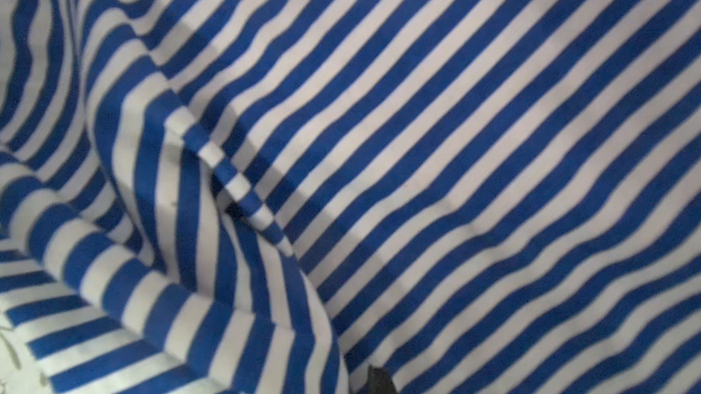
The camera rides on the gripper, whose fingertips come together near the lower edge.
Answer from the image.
Left or right of the gripper: the striped cloth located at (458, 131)?

right

fingertips to the striped cloth, forward component along the tool axis only? Roughly is fine.

approximately 3 centimetres

